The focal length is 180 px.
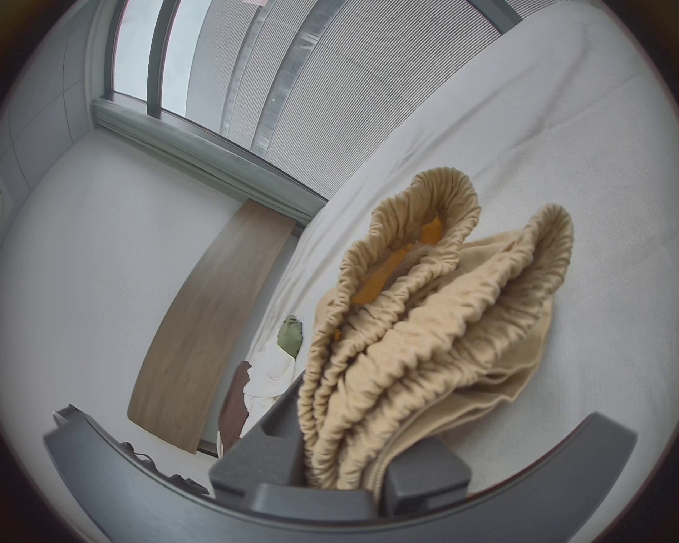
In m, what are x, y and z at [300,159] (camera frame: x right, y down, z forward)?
(-0.231, -0.661, 0.986)

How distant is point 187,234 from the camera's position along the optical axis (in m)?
0.937

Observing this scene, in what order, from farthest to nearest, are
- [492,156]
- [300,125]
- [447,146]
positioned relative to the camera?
1. [300,125]
2. [447,146]
3. [492,156]

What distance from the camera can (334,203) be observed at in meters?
0.835

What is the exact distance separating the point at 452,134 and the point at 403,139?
0.260 metres

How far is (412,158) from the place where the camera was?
0.321 m

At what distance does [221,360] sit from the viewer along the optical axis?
0.756 metres

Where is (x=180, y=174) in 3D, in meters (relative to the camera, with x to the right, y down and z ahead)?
(-1.186, -0.719, 1.016)

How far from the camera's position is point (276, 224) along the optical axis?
120.1cm

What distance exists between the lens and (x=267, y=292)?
3.443ft

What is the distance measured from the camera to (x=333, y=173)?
3.298 ft

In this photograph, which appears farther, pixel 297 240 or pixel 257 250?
pixel 297 240

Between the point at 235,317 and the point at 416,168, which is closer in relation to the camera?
the point at 416,168

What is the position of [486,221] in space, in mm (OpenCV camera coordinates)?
(125, -42, 130)

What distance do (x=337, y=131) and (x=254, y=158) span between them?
569 mm

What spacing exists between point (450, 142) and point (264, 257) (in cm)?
106.3

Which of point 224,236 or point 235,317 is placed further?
point 224,236

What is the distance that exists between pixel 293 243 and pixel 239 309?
599 mm

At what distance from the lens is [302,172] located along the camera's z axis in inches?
41.58

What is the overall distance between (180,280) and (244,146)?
0.909 meters

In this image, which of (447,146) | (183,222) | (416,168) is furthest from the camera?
(183,222)

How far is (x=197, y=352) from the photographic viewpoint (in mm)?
714

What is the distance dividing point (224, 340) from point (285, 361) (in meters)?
0.682
